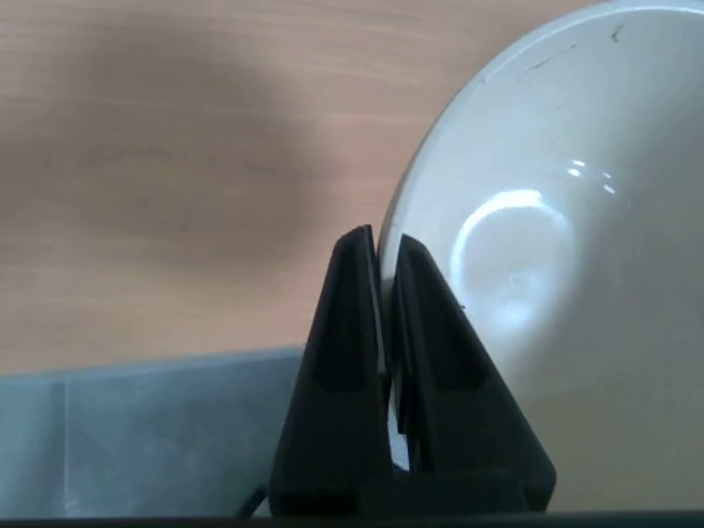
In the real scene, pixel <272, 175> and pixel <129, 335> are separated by 0.13 m, point to point.
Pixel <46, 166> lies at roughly 0.27 m from the camera.
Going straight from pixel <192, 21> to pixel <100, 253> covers 0.16 m.
